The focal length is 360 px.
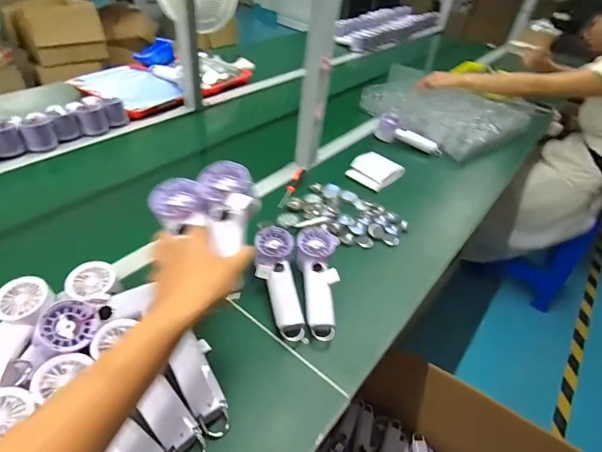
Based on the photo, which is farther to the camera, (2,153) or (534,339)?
(534,339)

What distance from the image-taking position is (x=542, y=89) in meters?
1.078

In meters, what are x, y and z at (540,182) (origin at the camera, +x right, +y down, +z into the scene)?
(0.858, -0.156, 1.306)

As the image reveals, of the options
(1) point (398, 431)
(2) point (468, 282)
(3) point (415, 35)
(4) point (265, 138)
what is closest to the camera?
(1) point (398, 431)

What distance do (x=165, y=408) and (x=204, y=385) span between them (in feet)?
0.170

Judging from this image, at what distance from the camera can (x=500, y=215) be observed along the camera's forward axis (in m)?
1.341

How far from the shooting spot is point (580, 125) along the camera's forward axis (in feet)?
4.046

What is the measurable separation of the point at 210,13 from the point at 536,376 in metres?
1.854

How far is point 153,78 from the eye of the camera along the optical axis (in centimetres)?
115.6

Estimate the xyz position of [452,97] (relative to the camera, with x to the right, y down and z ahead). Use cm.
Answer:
(48.2, -41.0, 116.4)

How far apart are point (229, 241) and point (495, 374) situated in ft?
4.558

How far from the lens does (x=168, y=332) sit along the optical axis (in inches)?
12.68

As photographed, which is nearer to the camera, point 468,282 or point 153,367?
point 153,367

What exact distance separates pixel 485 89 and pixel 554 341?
96.4 cm

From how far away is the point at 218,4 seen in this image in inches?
57.26

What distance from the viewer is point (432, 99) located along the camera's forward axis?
1154mm

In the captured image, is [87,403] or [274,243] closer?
[87,403]

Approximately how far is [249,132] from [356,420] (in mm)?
887

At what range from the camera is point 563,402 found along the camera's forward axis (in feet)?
4.010

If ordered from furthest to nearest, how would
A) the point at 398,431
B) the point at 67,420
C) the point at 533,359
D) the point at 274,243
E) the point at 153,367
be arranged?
the point at 533,359, the point at 398,431, the point at 274,243, the point at 153,367, the point at 67,420

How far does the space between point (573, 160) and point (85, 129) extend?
58.43 inches

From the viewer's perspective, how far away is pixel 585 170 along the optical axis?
1.193 meters

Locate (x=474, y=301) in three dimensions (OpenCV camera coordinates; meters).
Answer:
(0.782, 0.339, 1.644)
